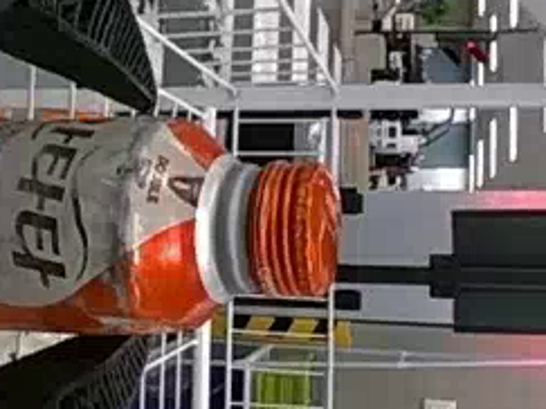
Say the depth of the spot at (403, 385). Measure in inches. 75.4 in
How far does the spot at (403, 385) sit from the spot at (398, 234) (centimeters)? 61.3 cm
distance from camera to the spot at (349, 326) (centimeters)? 199.7 cm
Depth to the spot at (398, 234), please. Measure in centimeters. 196.5 cm
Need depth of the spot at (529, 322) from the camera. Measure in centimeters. 115.8 cm
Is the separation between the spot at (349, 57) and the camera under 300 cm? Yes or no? no
